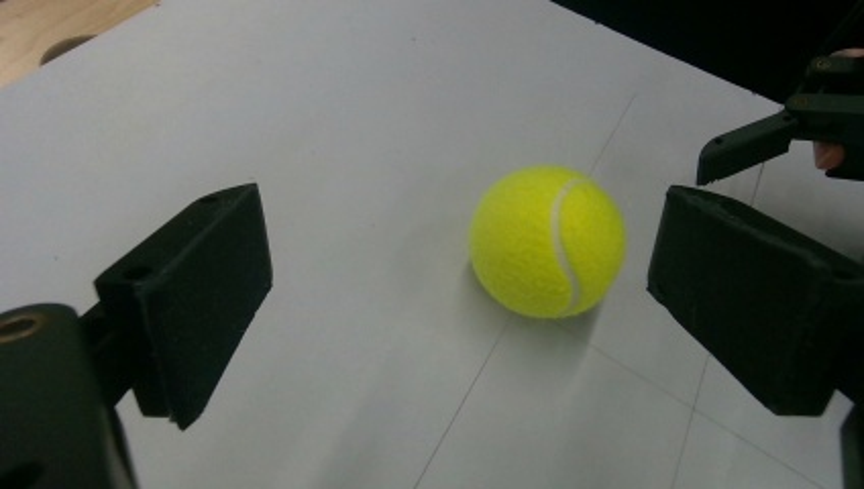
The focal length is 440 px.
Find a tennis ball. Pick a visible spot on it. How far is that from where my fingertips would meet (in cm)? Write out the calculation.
Where the fingertips would meet: at (451, 225), depth ≈ 10.8 cm
Tennis ball: at (547, 225), depth ≈ 16.6 cm
Forward = object depth - fingertip depth = 16.6 - 10.8 = 5.8 cm
Right of the fingertips ≈ 3.8 cm
Down from the fingertips ≈ -0.3 cm
Straight-line distance = sqrt(forward^2 + right^2 + down^2) = sqrt(5.8^2 + 3.8^2 + (-0.3)^2) = 6.9 cm
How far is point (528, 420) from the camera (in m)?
0.191
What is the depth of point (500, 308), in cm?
21.5
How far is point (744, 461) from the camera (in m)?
0.194
